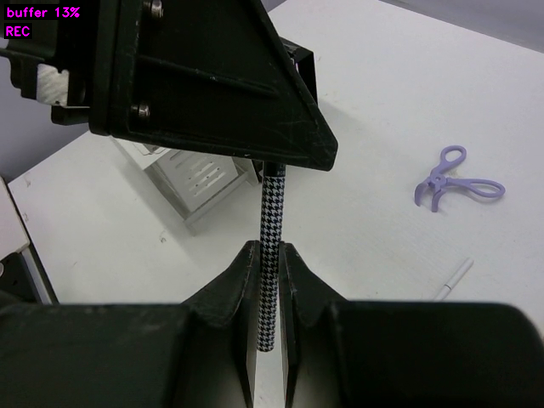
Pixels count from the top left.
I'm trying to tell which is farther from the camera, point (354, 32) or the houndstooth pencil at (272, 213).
Point (354, 32)
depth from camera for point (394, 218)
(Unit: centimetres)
36.9 centimetres
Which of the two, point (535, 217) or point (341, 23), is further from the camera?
Point (341, 23)
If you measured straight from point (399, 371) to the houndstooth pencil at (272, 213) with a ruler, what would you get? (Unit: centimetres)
11.3 centimetres
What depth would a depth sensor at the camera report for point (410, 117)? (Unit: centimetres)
44.4 centimetres
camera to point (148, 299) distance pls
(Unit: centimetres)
37.1 centimetres
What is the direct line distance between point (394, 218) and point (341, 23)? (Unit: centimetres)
40.4 centimetres
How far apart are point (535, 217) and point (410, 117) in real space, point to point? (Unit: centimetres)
18.5 centimetres
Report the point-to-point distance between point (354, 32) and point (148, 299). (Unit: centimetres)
52.7 centimetres
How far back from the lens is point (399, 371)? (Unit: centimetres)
3.0 centimetres
